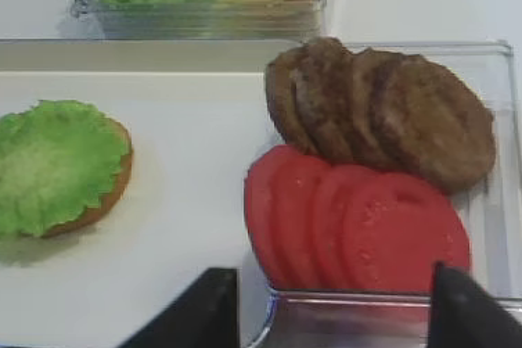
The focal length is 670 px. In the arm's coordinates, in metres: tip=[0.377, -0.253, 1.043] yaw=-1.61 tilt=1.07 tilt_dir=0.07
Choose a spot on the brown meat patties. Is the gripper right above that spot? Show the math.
Brown meat patties: at (387, 114)
Going straight down, the gripper lands: below the picture
Offset right in the picture ≈ 0.001 m
Offset up in the picture ≈ 0.214 m
Picture right, in the arm's axes = (cos(yaw), sin(yaw)) = (cos(-1.61), sin(-1.61)) = (-0.039, -0.999)
Picture up, in the arm's axes = (-sin(yaw), cos(yaw)) = (0.999, -0.039)
Move = offset right × picture right + offset up × picture up = 0.001 × (-0.039, -0.999) + 0.214 × (0.999, -0.039) = (0.214, -0.009) m
New position = tip + move = (0.377, -0.253) + (0.214, -0.009) = (0.591, -0.262) m
Distance to move = √(0.214² + (-0.009)²) = 0.214 m
Lined up (within 0.02 m)? 0.214 ≥ 0.02, so no
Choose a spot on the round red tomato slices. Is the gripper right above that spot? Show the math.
Round red tomato slices: at (357, 221)
Going straight down, the gripper lands: below the picture
Offset right in the picture ≈ -0.020 m
Offset up in the picture ≈ 0.150 m
Picture right, in the arm's axes = (cos(yaw), sin(yaw)) = (cos(-1.61), sin(-1.61)) = (-0.039, -0.999)
Picture up, in the arm's axes = (-sin(yaw), cos(yaw)) = (0.999, -0.039)
Move = offset right × picture right + offset up × picture up = -0.020 × (-0.039, -0.999) + 0.150 × (0.999, -0.039) = (0.151, 0.014) m
New position = tip + move = (0.377, -0.253) + (0.151, 0.014) = (0.528, -0.239) m
Distance to move = √(0.151² + 0.014²) = 0.152 m
Lined up (within 0.02 m)? 0.152 ≥ 0.02, so no
